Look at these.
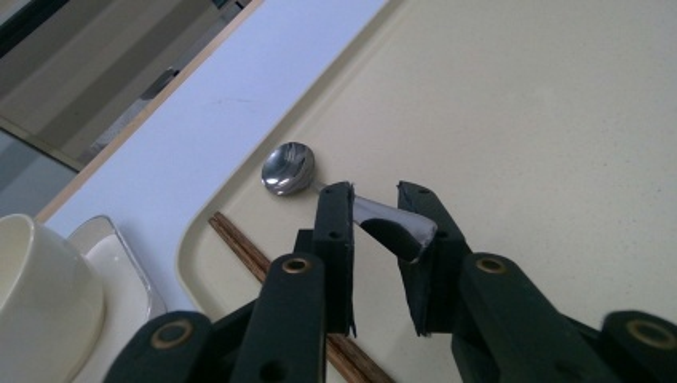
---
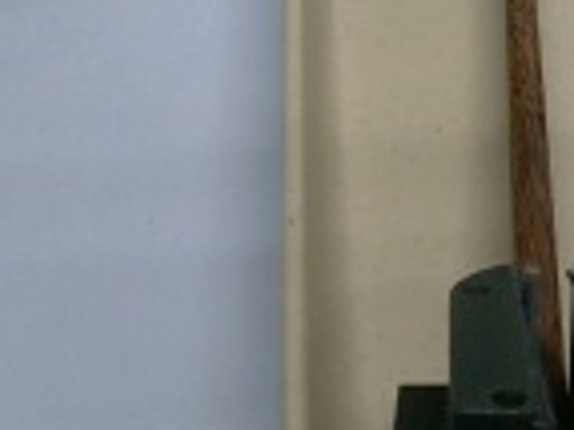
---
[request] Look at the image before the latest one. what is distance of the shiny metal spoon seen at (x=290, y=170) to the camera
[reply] 206mm
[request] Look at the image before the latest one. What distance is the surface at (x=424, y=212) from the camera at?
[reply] 88mm
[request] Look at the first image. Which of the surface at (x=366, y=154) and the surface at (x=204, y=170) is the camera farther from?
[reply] the surface at (x=204, y=170)
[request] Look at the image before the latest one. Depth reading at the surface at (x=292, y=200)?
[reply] 208mm
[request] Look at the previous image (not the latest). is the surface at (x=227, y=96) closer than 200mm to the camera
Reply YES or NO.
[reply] NO
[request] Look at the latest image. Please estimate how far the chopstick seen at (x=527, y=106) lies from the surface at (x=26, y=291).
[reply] 83mm
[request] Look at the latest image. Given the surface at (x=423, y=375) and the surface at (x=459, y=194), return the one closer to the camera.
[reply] the surface at (x=423, y=375)
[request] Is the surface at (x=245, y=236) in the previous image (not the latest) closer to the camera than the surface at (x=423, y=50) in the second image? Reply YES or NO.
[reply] NO
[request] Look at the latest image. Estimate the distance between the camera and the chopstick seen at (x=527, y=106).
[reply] 142mm
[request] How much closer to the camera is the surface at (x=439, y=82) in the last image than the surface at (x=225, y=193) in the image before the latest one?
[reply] 76mm
